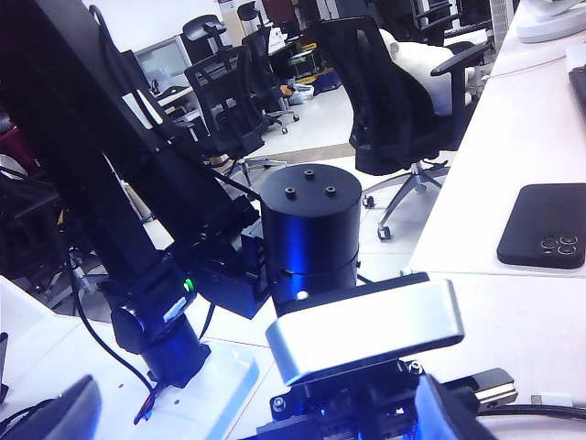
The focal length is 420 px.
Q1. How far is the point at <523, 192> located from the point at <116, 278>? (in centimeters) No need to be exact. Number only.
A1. 51

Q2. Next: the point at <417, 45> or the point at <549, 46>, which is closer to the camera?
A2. point at <549, 46>

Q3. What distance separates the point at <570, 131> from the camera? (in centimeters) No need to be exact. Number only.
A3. 69

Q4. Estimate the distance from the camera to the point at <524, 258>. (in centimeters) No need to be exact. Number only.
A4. 46

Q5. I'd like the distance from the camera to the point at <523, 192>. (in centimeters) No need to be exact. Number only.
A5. 57

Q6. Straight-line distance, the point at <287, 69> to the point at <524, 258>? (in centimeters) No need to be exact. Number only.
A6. 489

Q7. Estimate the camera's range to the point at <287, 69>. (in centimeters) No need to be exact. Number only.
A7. 498

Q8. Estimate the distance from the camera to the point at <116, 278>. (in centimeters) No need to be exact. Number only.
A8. 41

